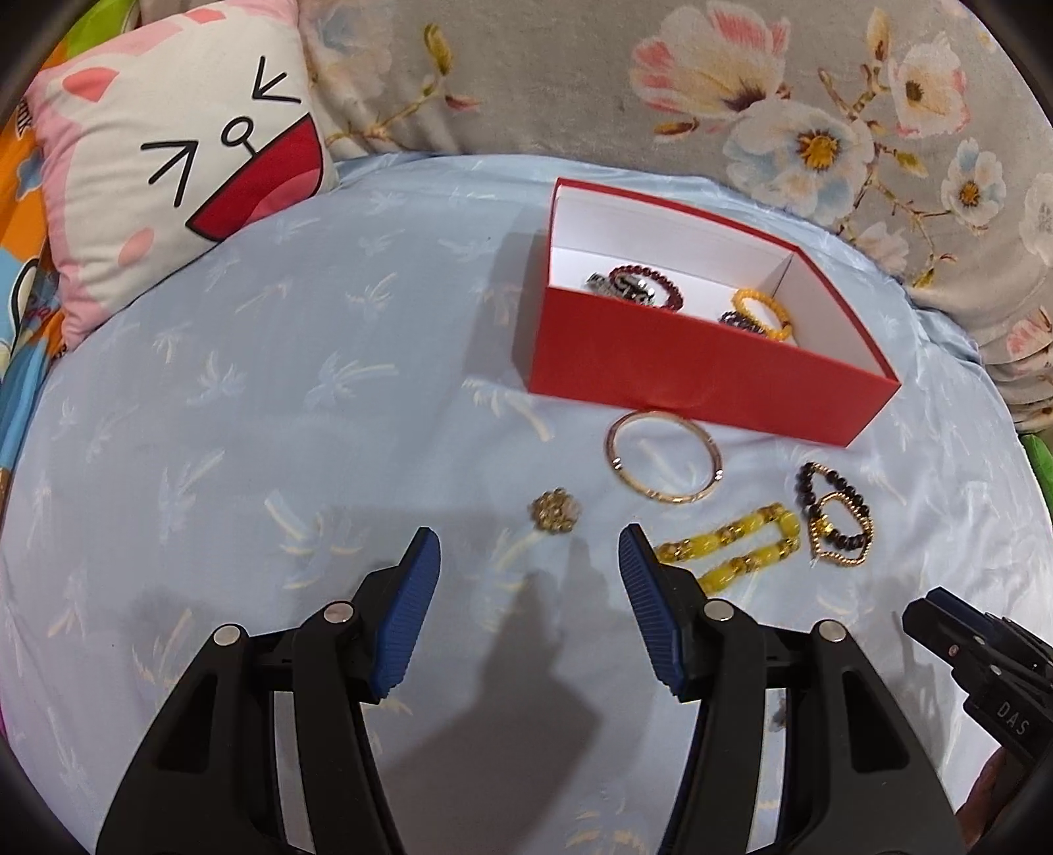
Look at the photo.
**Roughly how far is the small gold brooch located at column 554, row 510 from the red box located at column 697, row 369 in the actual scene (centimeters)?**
approx. 10 centimeters

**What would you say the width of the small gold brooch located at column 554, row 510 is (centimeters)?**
approx. 2 centimeters

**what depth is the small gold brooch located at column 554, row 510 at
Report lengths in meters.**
approx. 0.16 meters

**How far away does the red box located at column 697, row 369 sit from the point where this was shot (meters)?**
approx. 0.18 meters

